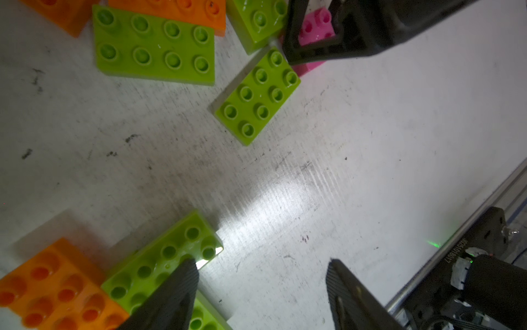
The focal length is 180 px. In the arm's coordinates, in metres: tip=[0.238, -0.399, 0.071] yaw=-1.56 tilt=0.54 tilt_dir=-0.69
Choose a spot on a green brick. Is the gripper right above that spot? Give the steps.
Green brick: pixel (168, 257)
Spot straight below the gripper: (238, 228)
Offset right in the image ≈ -0.047 m
Offset up in the image ≈ -0.002 m
Image right, in the arm's axes = (cos(yaw), sin(yaw)) = (cos(-1.56), sin(-1.56)) = (0.011, -1.000)
Image up, in the arm's axes = (-sin(yaw), cos(yaw)) = (1.000, 0.011)
Move = offset right × image right + offset up × image up = -0.047 × (0.011, -1.000) + (-0.002) × (1.000, 0.011) = (-0.003, 0.047) m
Goal = tip + move = (0.238, -0.399) + (-0.003, 0.047) = (0.235, -0.352) m
Length of the move = √((-0.003)² + 0.047²) = 0.047 m
Lined up (within 0.02 m)? 0.047 ≥ 0.02, so no
